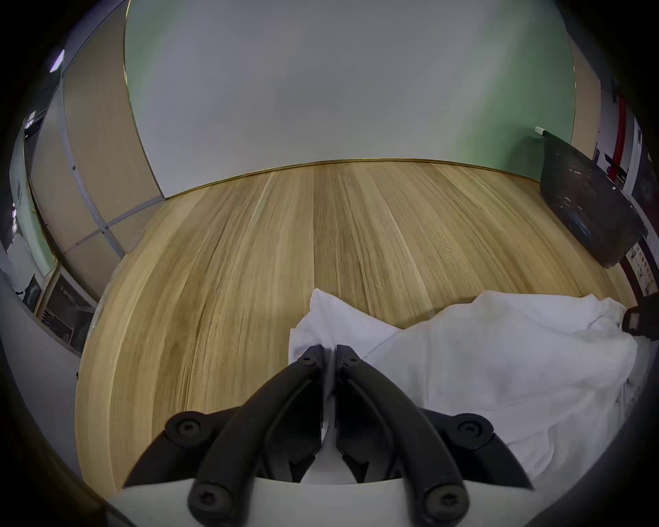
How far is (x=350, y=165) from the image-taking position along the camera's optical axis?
34.3 cm

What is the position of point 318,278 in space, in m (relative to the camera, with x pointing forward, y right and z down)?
(0.174, -0.011, 0.013)

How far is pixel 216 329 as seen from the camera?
144 millimetres

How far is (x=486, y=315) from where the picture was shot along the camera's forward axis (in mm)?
126

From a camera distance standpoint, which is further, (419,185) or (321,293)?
(419,185)

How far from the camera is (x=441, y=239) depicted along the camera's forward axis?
19.6 cm

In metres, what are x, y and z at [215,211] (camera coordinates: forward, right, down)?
(0.276, -0.186, -0.086)

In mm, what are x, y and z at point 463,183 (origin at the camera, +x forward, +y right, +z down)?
(291, 250, -152)

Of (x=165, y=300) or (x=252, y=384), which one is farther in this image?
(x=165, y=300)

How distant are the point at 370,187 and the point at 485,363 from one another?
0.265m

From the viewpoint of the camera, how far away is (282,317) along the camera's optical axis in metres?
0.150

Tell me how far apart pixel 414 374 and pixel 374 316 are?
2.12 inches

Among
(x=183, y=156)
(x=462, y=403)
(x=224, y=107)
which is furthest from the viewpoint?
(x=183, y=156)

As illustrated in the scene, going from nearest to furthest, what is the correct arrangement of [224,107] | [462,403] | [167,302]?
[462,403] < [167,302] < [224,107]

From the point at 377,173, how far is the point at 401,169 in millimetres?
56

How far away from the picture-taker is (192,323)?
0.484ft

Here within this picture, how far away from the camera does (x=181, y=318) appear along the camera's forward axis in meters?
0.151

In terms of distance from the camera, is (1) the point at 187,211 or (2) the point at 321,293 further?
(1) the point at 187,211

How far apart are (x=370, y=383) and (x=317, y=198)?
0.806 feet

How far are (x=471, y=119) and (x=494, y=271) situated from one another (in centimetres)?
33.4

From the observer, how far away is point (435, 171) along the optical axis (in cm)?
32.0

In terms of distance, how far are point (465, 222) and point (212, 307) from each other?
0.310 m

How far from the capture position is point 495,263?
0.167 m
